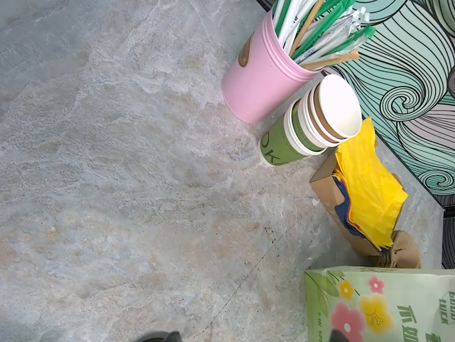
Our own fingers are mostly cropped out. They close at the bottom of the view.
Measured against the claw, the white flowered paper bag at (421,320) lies right.
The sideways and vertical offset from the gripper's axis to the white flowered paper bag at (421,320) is 20 cm right and 17 cm down.
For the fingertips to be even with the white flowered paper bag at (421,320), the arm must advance 14 cm.
